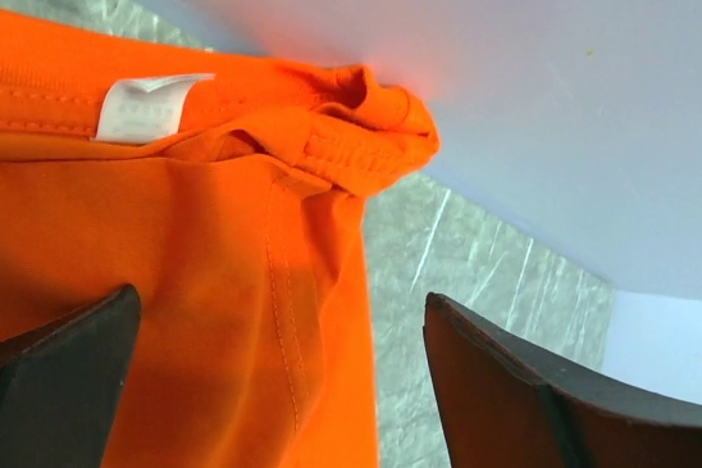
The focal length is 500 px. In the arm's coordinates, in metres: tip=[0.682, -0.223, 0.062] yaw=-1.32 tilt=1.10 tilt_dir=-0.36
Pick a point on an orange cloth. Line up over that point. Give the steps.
Orange cloth: pixel (244, 440)
Going straight down, the gripper lands at: (238, 294)
Offset right in the picture: about 0.002 m
Offset up in the picture: about -0.049 m
Picture right, in the arm's axes = (cos(yaw), sin(yaw)) = (cos(-1.32), sin(-1.32)) = (0.248, -0.969)
Picture up, in the arm's axes = (-sin(yaw), cos(yaw)) = (0.969, 0.248)
Move = offset right * picture right + offset up * picture up = 0.002 * (0.248, -0.969) + (-0.049) * (0.969, 0.248) = (-0.047, -0.014) m
New position = tip + move = (0.682, -0.223) + (-0.047, -0.014) = (0.635, -0.237) m
Length of the move = sqrt((-0.047)^2 + (-0.014)^2) = 0.049 m
Lined up before the move (within 0.02 m)? 0.049 >= 0.02, so no
